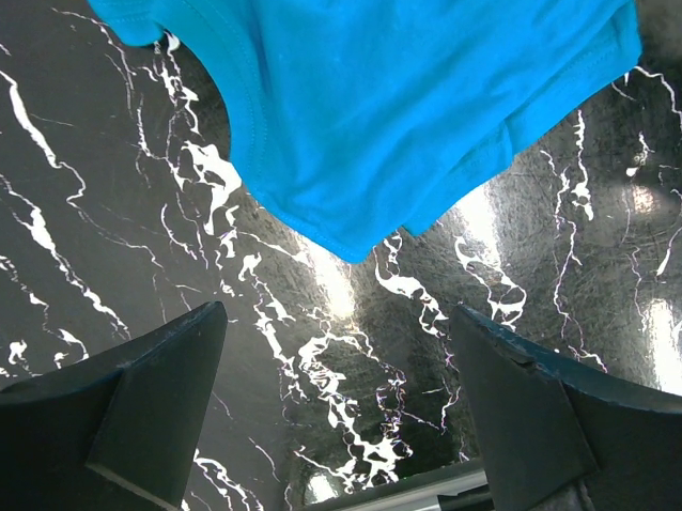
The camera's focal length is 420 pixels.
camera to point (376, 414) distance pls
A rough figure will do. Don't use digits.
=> Thirteen inches.
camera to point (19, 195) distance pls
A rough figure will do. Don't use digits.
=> Ten inches.
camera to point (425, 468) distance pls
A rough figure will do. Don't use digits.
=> Fourteen inches.
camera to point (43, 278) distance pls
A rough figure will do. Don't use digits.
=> Eleven inches.
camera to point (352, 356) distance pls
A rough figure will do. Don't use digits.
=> Twelve inches.
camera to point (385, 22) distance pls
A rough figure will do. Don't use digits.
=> Eight inches.
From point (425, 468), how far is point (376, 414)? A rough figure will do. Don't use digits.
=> Three inches.
